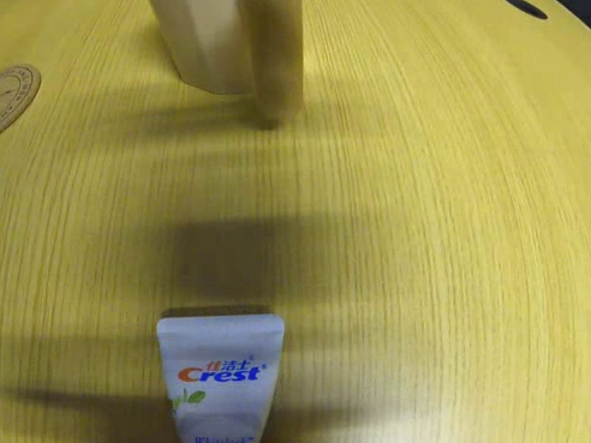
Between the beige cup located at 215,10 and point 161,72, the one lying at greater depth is point 161,72.
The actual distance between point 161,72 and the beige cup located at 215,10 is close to 9 centimeters.
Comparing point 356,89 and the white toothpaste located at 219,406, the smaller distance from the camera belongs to the white toothpaste located at 219,406.
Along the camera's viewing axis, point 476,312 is 16 centimeters out.
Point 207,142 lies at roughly 20 centimeters from the camera.
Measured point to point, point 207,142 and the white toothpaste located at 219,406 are 15 centimeters apart.
